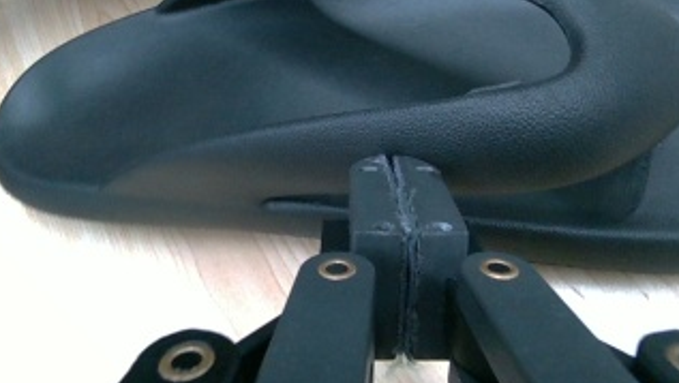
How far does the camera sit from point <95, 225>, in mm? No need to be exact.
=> Approximately 183 millimeters
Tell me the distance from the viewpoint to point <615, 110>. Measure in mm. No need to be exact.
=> Approximately 94 millimeters
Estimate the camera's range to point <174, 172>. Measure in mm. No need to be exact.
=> Approximately 147 millimeters
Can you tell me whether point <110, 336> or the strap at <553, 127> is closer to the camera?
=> The strap at <553, 127>
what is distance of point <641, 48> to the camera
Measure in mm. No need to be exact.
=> Approximately 107 millimeters
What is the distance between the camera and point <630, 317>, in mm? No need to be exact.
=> Approximately 126 millimeters
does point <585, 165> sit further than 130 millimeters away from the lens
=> No
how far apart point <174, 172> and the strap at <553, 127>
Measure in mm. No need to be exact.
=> Approximately 110 millimeters
